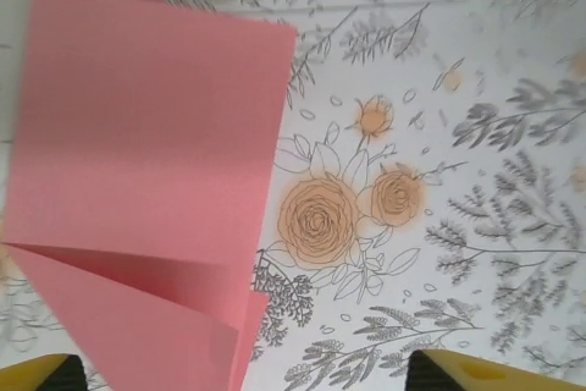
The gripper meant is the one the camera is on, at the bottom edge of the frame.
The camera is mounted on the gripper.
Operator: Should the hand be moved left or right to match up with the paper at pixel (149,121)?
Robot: Left
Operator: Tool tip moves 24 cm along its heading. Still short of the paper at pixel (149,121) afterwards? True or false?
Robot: False
